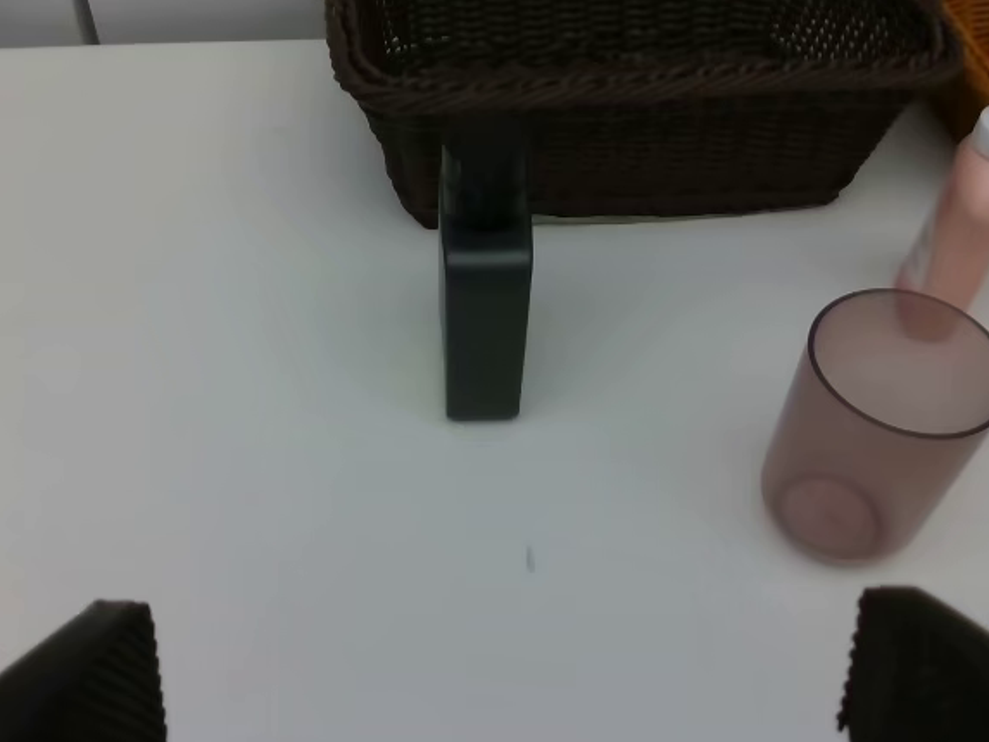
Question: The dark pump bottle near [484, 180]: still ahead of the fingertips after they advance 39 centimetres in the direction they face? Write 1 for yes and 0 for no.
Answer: 0

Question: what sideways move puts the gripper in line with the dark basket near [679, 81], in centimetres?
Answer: 8.9 right

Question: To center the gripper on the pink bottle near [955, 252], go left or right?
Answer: right

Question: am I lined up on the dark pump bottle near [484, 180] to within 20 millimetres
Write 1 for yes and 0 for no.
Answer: 1

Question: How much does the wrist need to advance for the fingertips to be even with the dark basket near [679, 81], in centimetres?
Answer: 37.6

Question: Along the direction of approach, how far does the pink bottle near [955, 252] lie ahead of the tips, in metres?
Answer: 0.344

